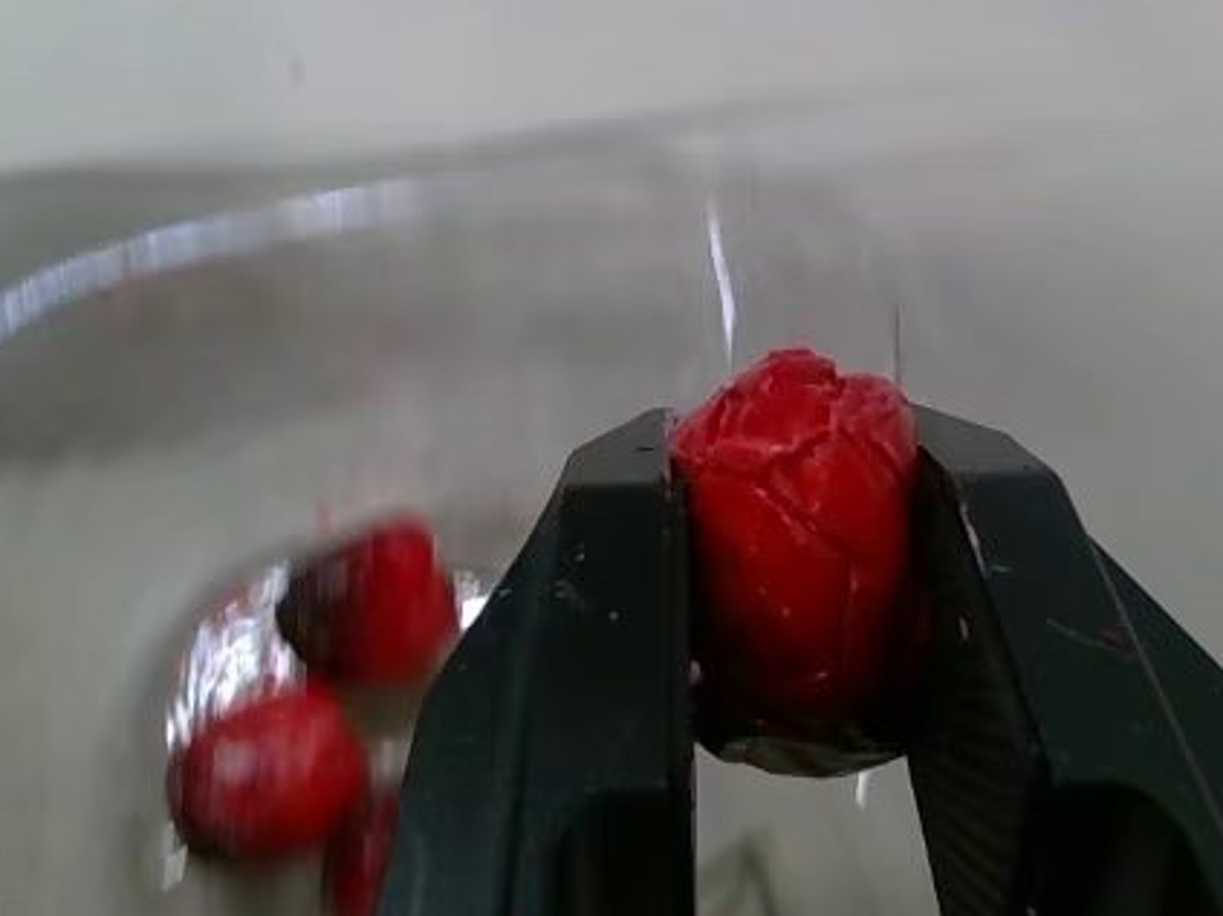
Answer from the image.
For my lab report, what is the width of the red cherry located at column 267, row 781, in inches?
Just about 1.2 in.
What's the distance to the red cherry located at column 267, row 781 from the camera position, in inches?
7.2 in.
